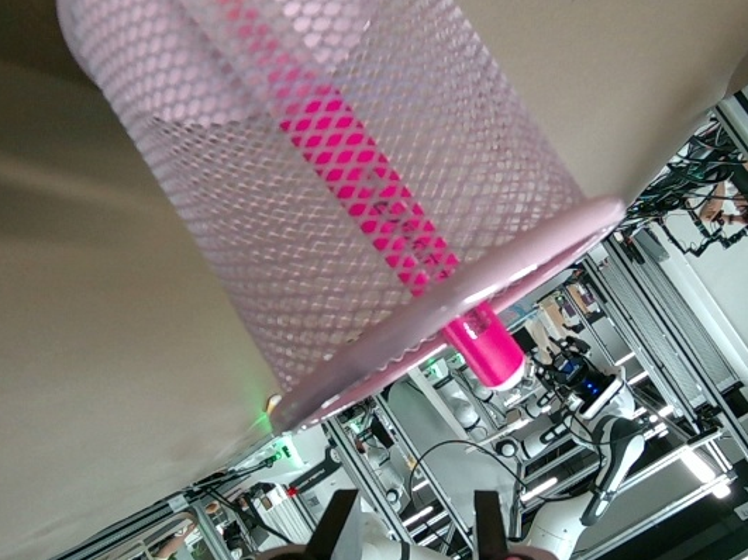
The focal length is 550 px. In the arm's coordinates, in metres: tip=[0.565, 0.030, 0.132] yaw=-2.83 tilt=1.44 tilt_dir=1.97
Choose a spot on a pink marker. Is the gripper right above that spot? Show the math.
Pink marker: pixel (354, 177)
Where the gripper would land: (168, 142)
Error right in the image ≈ 0.040 m
Error up in the image ≈ 0.074 m (as if seen from straight overhead; perspective puts the point's pixel below the landing spot)
Image right, in the arm's axes = (cos(yaw), sin(yaw)) = (cos(-2.83), sin(-2.83)) = (-0.952, -0.307)
Image up, in the arm's axes = (-sin(yaw), cos(yaw)) = (0.307, -0.952)
Move = error right × image right + error up × image up = 0.040 × (-0.952, -0.307) + 0.074 × (0.307, -0.952) = (-0.015, -0.083) m
Goal = tip + move = (0.565, 0.030) + (-0.015, -0.083) = (0.550, -0.053) m
Distance to move = √((-0.015)² + (-0.083)²) = 0.084 m
Lined up (within 0.02 m)? 0.084 ≥ 0.02, so no
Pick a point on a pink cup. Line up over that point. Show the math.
Pink cup: pixel (223, 141)
Where the gripper would land: (168, 142)
Error right in the image ≈ 0.025 m
Error up in the image ≈ 0.073 m
Image right, in the arm's axes = (cos(yaw), sin(yaw)) = (cos(-2.83), sin(-2.83)) = (-0.952, -0.307)
Image up, in the arm's axes = (-sin(yaw), cos(yaw)) = (0.307, -0.952)
Move = error right × image right + error up × image up = 0.025 × (-0.952, -0.307) + 0.073 × (0.307, -0.952) = (-0.001, -0.077) m
Goal = tip + move = (0.565, 0.030) + (-0.001, -0.077) = (0.564, -0.047) m
Distance to move = √((-0.001)² + (-0.077)²) = 0.077 m
Lined up before moving (within 0.02 m)? 0.077 ≥ 0.02, so no
